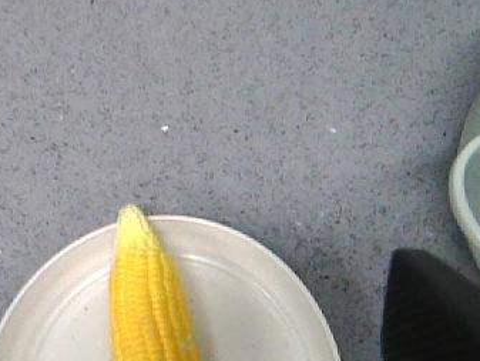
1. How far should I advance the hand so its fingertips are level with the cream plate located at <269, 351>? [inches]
Close to 8.8 inches.
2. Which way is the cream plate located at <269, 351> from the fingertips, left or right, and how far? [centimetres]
Probably 5.7 centimetres to the right.
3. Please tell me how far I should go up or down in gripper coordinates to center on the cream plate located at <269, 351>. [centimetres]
Move 19.3 centimetres down.
